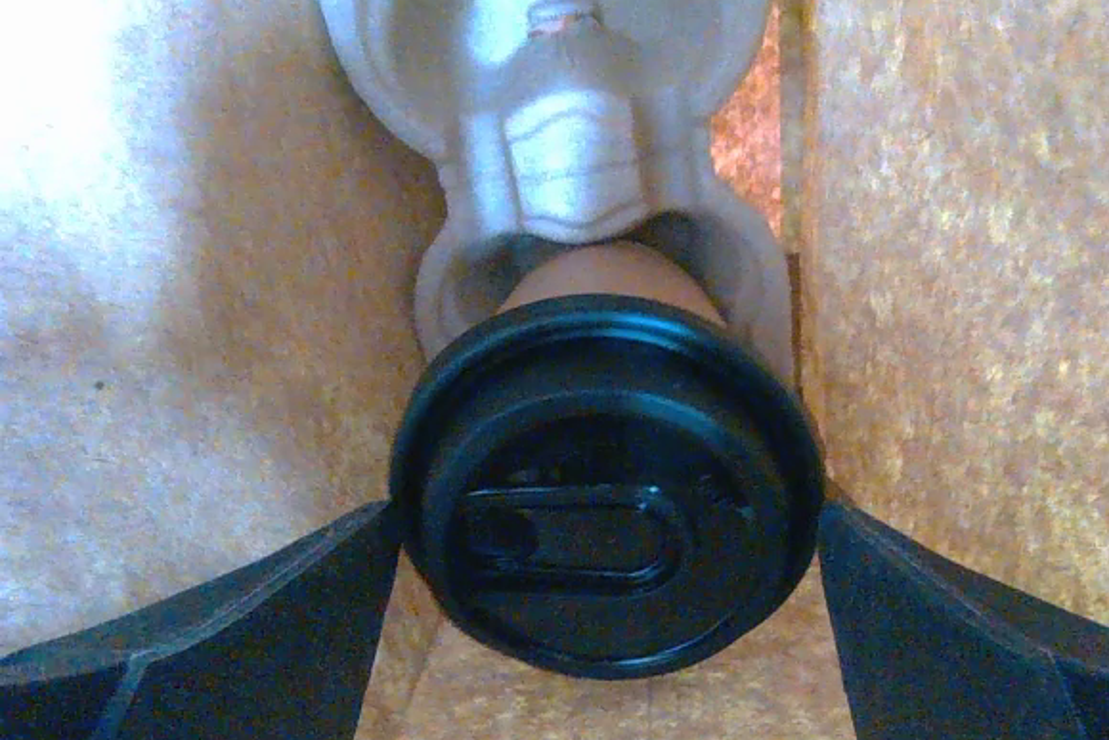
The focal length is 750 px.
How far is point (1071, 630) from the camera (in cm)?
8.3
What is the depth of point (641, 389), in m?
0.129
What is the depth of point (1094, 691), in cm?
6.4
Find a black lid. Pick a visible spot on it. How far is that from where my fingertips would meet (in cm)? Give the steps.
Where the fingertips would meet: pixel (605, 518), depth ≈ 14.9 cm
Black lid: pixel (605, 469), depth ≈ 13.4 cm
Forward = object depth − fingertip depth = 13.4 − 14.9 = -1.5 cm
Right of the fingertips ≈ 0.0 cm
Down from the fingertips ≈ -1.1 cm
Total distance = √(forward² + right² + down²) = √((-1.5)² + 0.0² + (-1.1)²) = 1.9 cm
